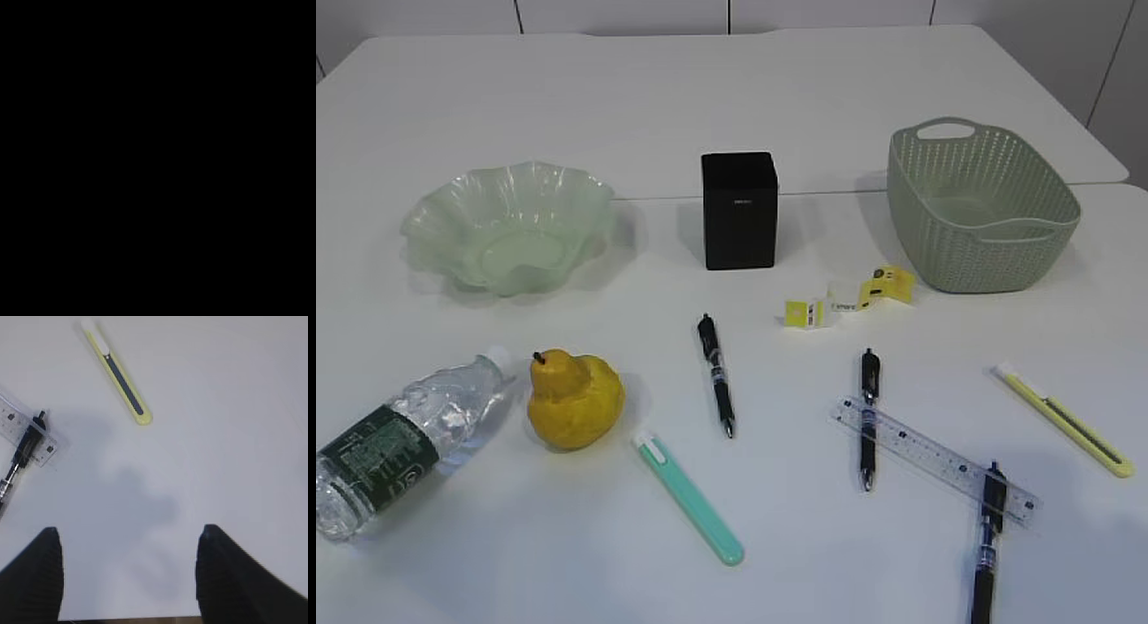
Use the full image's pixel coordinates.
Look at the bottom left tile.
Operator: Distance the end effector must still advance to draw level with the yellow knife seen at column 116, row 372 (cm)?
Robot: 27.0
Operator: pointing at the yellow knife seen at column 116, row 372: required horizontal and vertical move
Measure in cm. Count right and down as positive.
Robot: [-0.6, 0.0]
